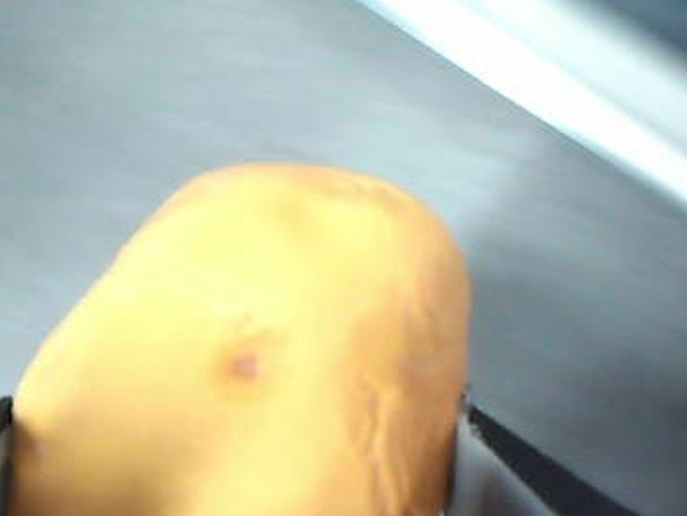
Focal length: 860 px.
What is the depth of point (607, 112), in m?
0.25
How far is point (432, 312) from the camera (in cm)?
11.8
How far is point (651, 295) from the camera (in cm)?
27.3
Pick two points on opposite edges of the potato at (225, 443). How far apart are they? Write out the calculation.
Physical size ≈ 5.8 cm
Edge pixels: (15, 428), (449, 460)
Apparent size = sqrt((449 - 15)^2 + (460 - 428)^2) = 435 px
